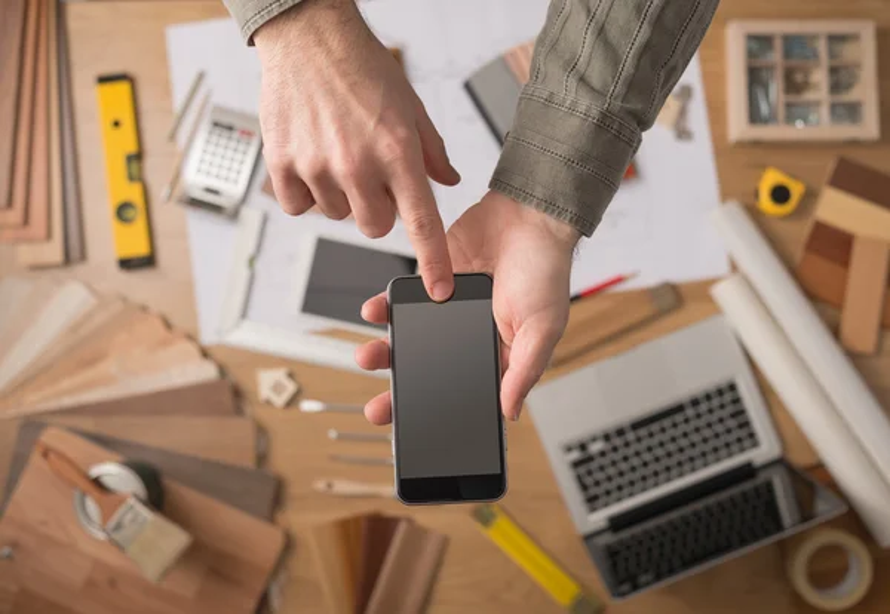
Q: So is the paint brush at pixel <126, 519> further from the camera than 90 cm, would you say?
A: yes
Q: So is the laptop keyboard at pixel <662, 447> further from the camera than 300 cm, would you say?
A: no
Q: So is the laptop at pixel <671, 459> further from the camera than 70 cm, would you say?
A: yes
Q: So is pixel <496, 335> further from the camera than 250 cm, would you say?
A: no
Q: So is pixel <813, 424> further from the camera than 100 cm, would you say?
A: yes
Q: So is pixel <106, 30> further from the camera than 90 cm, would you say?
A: yes
